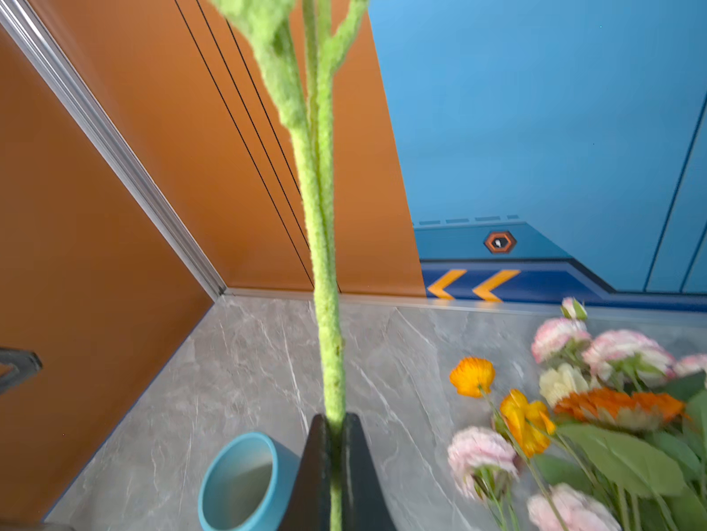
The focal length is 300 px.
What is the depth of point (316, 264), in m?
0.079
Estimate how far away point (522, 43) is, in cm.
32.8
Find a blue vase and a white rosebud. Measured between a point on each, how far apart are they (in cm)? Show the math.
Blue vase: at (247, 486), depth: about 27.2 cm
White rosebud: at (561, 380), depth: about 37.3 cm
Difference across the image: about 36.6 cm
Depth difference = 37.3 - 27.2 = 10.1 cm
Straight-line distance = sqrt(difference across the image^2 + depth difference^2) = sqrt(36.6^2 + 10.1^2) = 38.0 cm
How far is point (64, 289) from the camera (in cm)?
60.5
